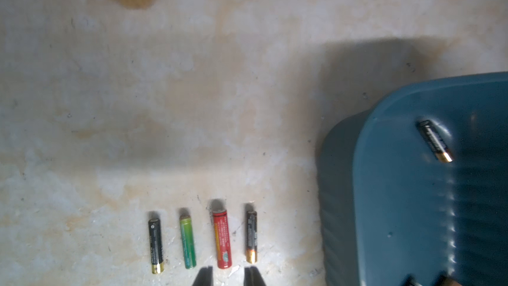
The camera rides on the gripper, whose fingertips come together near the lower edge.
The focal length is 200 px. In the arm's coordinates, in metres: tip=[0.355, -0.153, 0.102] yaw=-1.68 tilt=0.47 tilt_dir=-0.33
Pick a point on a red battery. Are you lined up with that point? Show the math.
Red battery: pixel (220, 215)
Going straight down, the gripper lands at: (224, 226)
Gap right in the picture: about -0.004 m
Gap up in the picture: about 0.009 m
Picture right, in the arm's axes = (cos(yaw), sin(yaw)) = (cos(-1.68), sin(-1.68)) = (-0.109, -0.994)
Picture up, in the arm's axes = (-sin(yaw), cos(yaw)) = (0.994, -0.109)
Move = gap right * picture right + gap up * picture up = -0.004 * (-0.109, -0.994) + 0.009 * (0.994, -0.109) = (0.009, 0.003) m
Goal = tip + move = (0.355, -0.153) + (0.009, 0.003) = (0.364, -0.150) m
Length of the move = sqrt(0.009^2 + 0.003^2) = 0.009 m
Lined up (within 0.02 m)? 0.009 < 0.02, so yes
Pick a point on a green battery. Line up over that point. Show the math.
Green battery: pixel (186, 229)
Going straight down, the gripper lands at: (224, 226)
Gap right in the picture: about -0.033 m
Gap up in the picture: about -0.003 m
Picture right, in the arm's axes = (cos(yaw), sin(yaw)) = (cos(-1.68), sin(-1.68)) = (-0.109, -0.994)
Picture up, in the arm's axes = (-sin(yaw), cos(yaw)) = (0.994, -0.109)
Move = gap right * picture right + gap up * picture up = -0.033 * (-0.109, -0.994) + (-0.003) * (0.994, -0.109) = (0.001, 0.033) m
Goal = tip + move = (0.355, -0.153) + (0.001, 0.033) = (0.356, -0.120) m
Length of the move = sqrt(0.001^2 + 0.033^2) = 0.033 m
Lined up to begin with (within 0.02 m)? 0.033 >= 0.02, so no
